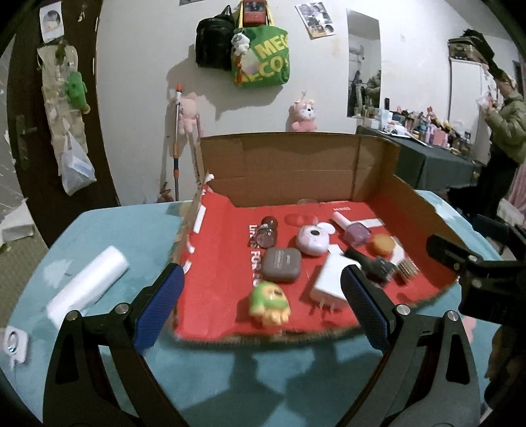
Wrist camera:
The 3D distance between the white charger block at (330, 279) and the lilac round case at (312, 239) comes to 6.8 centimetres.
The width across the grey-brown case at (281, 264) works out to 4.8 centimetres.
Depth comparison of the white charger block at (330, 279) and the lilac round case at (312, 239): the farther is the lilac round case.
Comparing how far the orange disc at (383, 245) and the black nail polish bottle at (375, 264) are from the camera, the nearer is the black nail polish bottle.
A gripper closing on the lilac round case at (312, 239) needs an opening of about 4.5 centimetres.
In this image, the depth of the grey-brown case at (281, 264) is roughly 23.3 centimetres.
